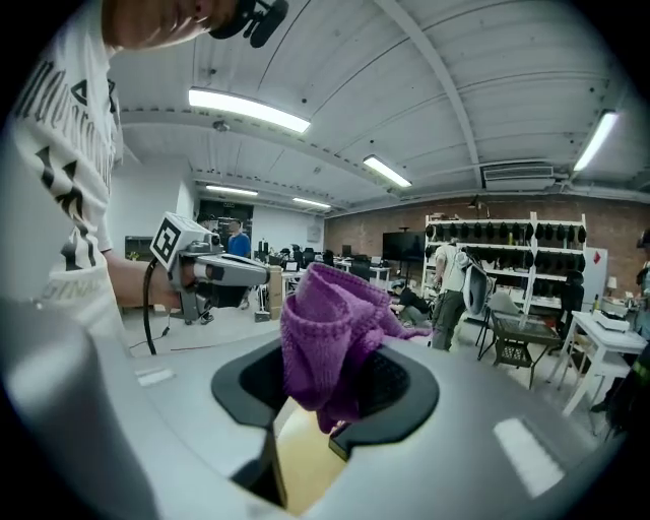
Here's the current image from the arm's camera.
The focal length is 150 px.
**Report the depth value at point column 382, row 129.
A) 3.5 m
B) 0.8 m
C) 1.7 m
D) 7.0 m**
C)

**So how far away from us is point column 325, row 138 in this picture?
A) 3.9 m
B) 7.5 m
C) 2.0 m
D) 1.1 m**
C)

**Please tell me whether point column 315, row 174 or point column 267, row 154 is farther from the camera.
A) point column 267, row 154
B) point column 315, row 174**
B)

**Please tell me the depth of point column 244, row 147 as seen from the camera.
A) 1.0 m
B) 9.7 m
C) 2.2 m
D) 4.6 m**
C)

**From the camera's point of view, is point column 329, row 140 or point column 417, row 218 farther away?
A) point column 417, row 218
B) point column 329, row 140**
A)

